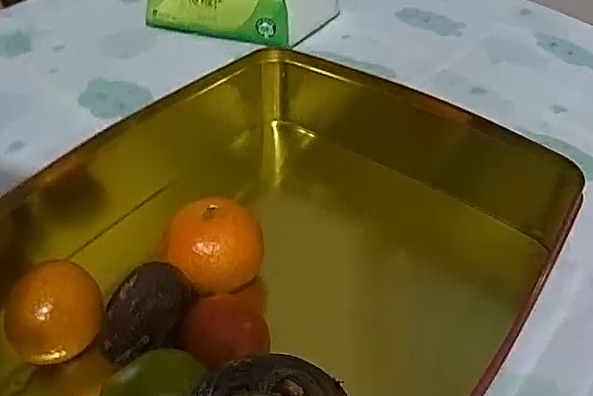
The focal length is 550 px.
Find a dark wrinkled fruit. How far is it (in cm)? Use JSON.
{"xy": [146, 312], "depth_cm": 17.8}
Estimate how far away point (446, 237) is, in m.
0.240
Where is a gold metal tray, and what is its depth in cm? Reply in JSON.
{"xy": [453, 131], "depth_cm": 23.3}
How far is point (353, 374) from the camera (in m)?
0.196
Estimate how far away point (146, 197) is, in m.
0.260
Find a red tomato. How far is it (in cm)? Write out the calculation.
Pixel: (228, 332)
Opposite edges: (181, 339), (266, 322)
Apparent size = √((266 - 181)² + (339 - 322)²) = 87 px
Physical size ≈ 2.9 cm
Distance from the camera = focal length · physical size / apparent size = 550 · 2.9 / 87 = 18.3 cm
